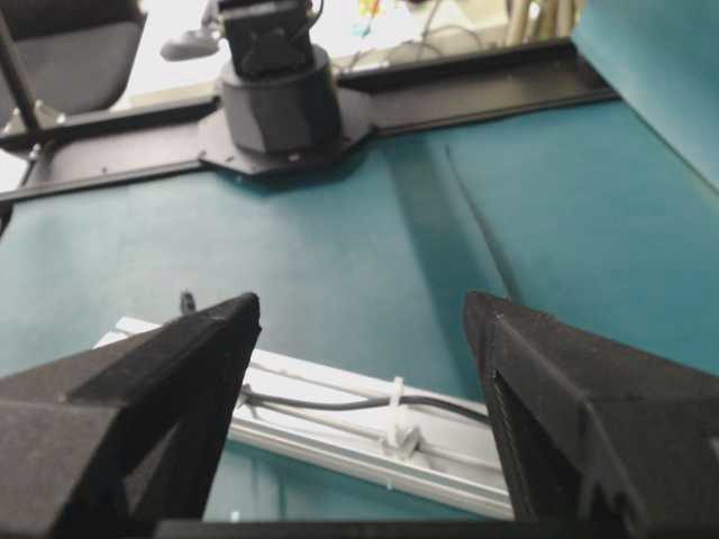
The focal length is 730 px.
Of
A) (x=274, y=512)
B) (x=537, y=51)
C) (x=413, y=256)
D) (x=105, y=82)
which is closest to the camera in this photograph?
(x=274, y=512)

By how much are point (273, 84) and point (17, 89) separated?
0.355 metres

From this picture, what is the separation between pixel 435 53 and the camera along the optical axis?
1118mm

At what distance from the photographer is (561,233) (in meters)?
0.649

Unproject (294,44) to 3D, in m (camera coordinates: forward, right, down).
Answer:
(0.740, -0.062, -0.244)

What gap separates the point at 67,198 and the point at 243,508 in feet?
1.578

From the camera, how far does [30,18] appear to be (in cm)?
201.2

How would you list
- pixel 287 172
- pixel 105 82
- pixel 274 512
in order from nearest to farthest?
pixel 274 512 → pixel 287 172 → pixel 105 82

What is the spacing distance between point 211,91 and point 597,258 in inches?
27.86

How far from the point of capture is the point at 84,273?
684 millimetres

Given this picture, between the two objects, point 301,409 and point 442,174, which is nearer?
point 301,409

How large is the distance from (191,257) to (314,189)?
147 mm

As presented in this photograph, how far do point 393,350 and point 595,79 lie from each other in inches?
19.76

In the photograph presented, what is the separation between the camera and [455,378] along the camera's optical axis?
52.2cm

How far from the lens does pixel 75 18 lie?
2.028 m

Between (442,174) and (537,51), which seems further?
(537,51)

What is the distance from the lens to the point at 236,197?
0.754 meters

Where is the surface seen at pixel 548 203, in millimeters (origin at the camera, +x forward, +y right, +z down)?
(684, 179, -76)

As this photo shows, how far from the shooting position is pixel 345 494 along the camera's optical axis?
45.6 centimetres

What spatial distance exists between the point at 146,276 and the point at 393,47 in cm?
63.4

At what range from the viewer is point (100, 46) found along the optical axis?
6.322 feet

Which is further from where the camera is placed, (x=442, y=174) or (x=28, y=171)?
(x=28, y=171)

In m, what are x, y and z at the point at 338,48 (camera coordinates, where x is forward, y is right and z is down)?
(1.139, -0.028, -0.368)
